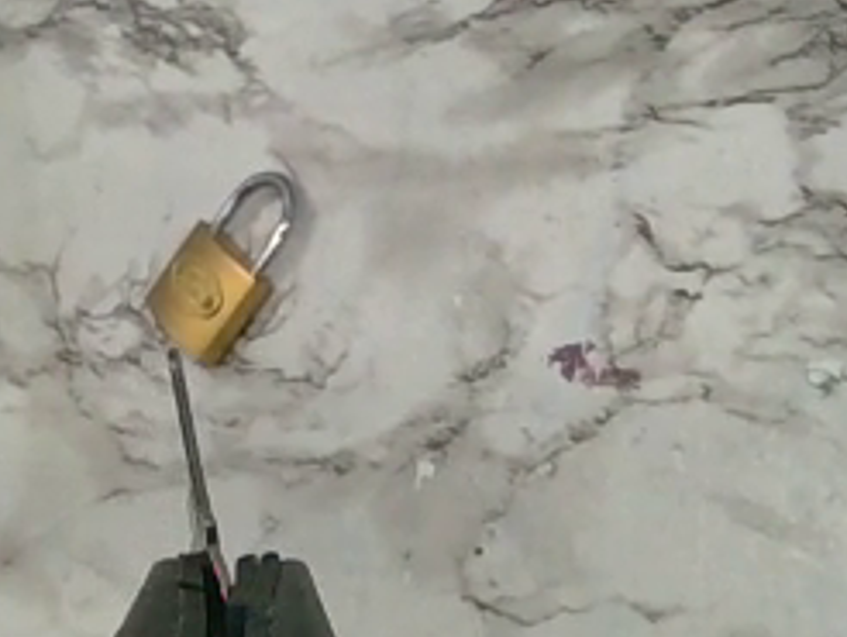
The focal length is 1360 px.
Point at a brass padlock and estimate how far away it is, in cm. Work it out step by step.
Location: (208, 290)
Endpoints: (174, 341), (289, 178)
Apparent size = √((289 - 174)² + (341 - 178)²) = 199 px
Real size ≈ 5.9 cm
Distance = focal length × real size / apparent size = 1360 × 5.9 / 199 = 40.3 cm
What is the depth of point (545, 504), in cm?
31.5
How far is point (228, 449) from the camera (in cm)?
38.9
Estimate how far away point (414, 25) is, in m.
0.386
